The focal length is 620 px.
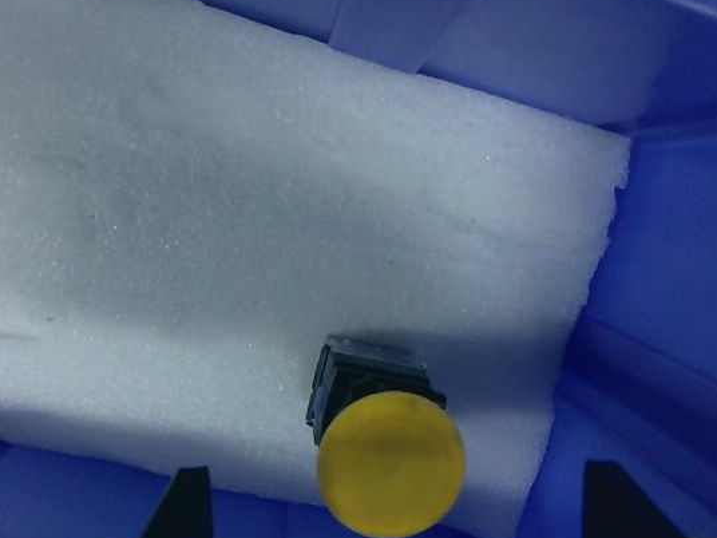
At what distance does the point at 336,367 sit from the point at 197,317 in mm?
62

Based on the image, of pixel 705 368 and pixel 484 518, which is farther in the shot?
pixel 484 518

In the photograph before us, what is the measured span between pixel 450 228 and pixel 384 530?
112 millimetres

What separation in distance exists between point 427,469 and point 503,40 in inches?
4.55

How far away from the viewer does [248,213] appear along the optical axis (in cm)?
22.3

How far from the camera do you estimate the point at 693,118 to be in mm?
194

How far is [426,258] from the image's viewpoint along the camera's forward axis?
23.2 cm

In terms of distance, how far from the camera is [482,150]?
22.9 centimetres

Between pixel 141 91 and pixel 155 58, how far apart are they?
0.013m

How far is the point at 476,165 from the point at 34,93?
159 mm

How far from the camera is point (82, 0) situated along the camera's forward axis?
210 millimetres

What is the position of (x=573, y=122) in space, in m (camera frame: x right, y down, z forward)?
(0.080, -0.054, 0.231)

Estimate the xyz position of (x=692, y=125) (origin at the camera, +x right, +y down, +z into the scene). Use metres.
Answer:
(0.108, -0.046, 0.202)

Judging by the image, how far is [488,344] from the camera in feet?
0.781

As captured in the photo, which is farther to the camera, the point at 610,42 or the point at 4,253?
the point at 4,253

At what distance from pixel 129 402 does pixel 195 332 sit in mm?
36

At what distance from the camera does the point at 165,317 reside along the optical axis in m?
0.225

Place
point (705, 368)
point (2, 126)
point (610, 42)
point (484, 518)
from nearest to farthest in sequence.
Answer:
point (610, 42) < point (705, 368) < point (2, 126) < point (484, 518)

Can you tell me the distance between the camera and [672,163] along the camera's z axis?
0.715 ft

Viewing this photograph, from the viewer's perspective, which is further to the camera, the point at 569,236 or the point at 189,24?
the point at 569,236

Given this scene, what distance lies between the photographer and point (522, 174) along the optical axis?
23.1cm

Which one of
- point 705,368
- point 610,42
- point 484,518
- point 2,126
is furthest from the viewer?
point 484,518

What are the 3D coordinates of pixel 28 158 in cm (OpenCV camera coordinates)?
(-11.6, -3.9, 21.5)
